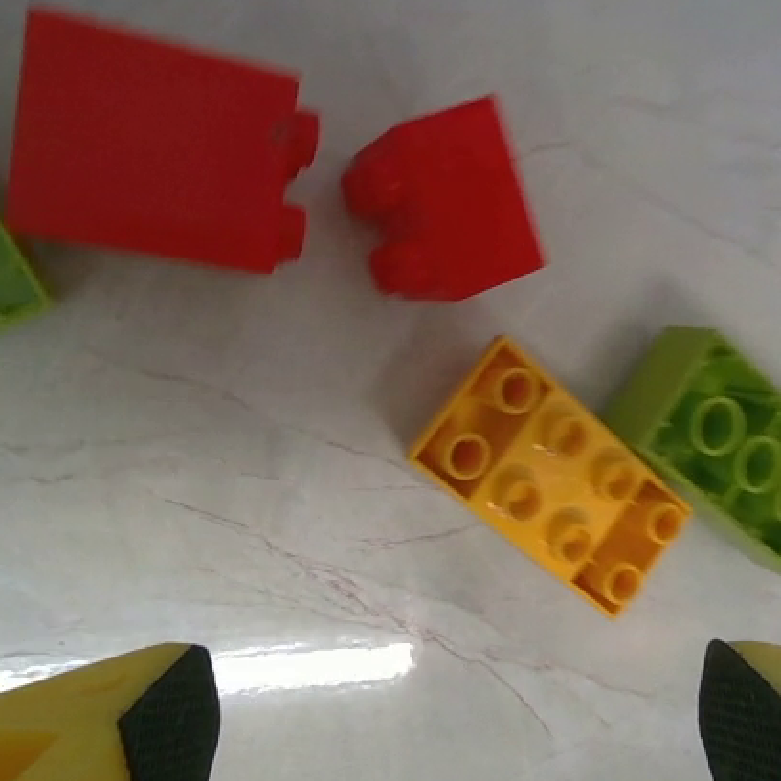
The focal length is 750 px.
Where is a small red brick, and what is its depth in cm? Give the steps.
Location: (441, 196)
Edge pixels: (410, 121), (468, 298)
Size in the image = sqrt((468 - 410)^2 + (298 - 121)^2) = 186 px
True size ≈ 3.1 cm
Distance = focal length * true size / size in the image = 750 * 3.1 / 186 = 12.5 cm
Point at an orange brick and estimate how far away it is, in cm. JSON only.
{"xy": [550, 473], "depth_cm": 15.7}
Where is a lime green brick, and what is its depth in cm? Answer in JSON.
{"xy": [736, 450], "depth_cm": 17.2}
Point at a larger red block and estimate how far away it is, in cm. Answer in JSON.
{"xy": [148, 138], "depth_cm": 11.1}
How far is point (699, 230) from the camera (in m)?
0.185
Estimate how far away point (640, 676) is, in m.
0.196
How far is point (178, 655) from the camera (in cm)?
8.4
